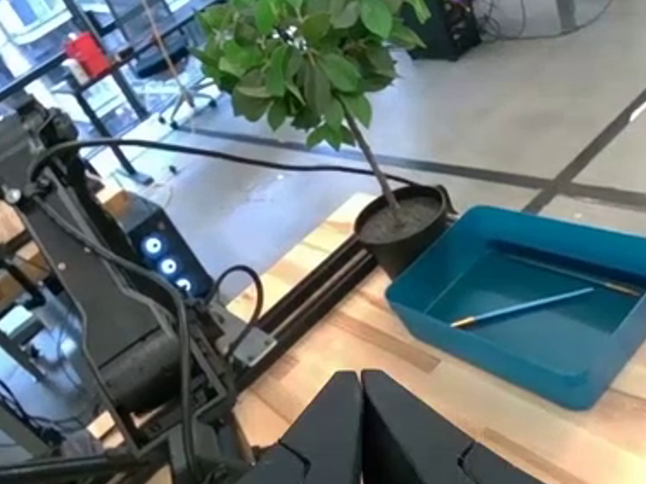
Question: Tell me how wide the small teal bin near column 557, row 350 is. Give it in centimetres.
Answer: 25.6 centimetres

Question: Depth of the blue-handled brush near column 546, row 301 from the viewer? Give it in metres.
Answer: 0.631 metres

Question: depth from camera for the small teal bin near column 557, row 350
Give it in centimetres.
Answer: 58.0 centimetres

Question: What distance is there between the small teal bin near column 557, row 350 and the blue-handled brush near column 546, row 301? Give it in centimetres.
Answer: 7.3 centimetres

